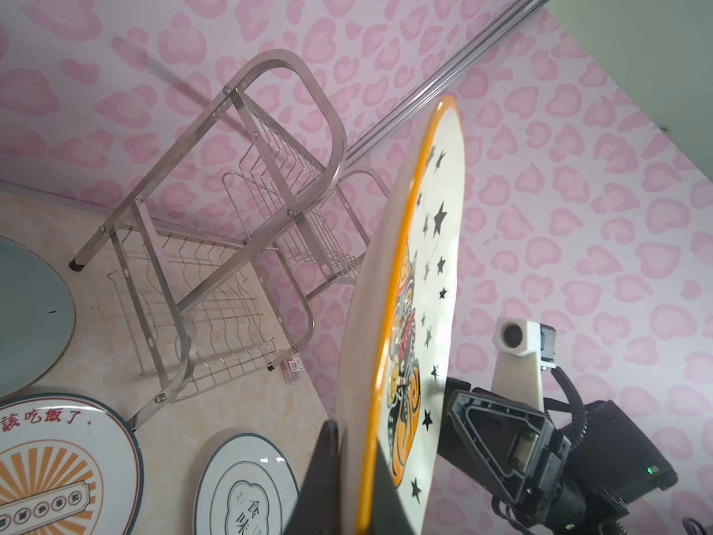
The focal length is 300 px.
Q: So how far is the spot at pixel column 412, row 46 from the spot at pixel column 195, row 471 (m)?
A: 0.820 metres.
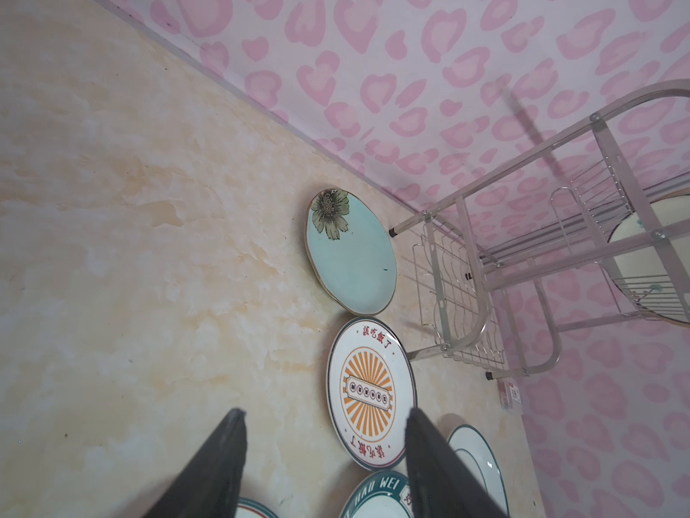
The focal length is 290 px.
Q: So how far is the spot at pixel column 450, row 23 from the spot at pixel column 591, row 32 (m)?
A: 0.205 metres.
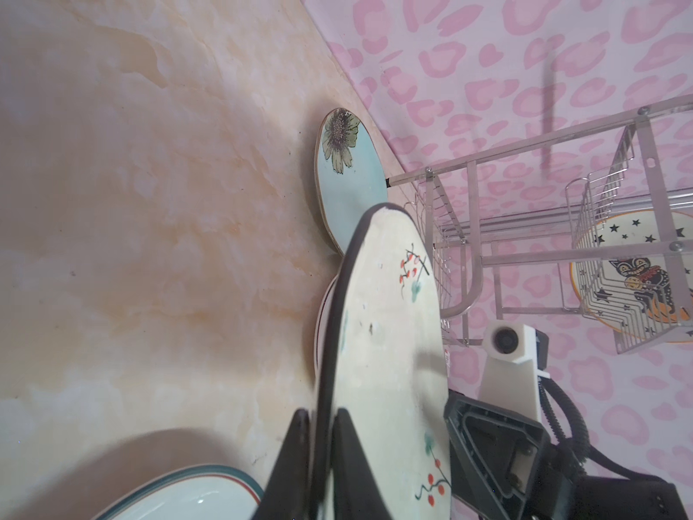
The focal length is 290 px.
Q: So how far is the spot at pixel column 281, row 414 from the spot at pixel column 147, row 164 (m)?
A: 0.226 metres.
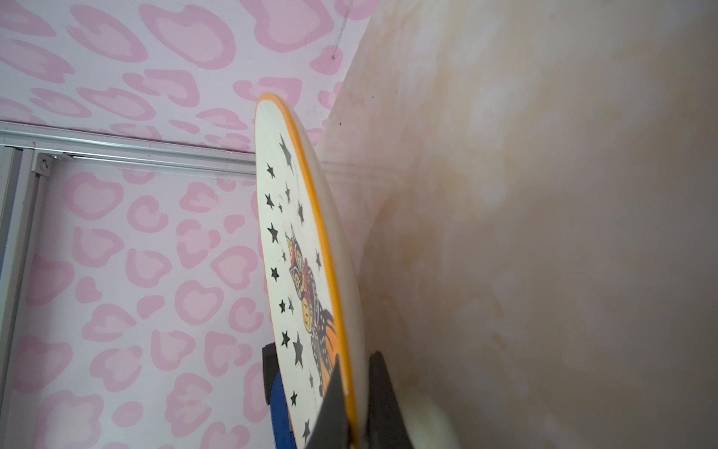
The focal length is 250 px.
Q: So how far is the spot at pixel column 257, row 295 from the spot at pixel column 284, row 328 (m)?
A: 0.272 metres.
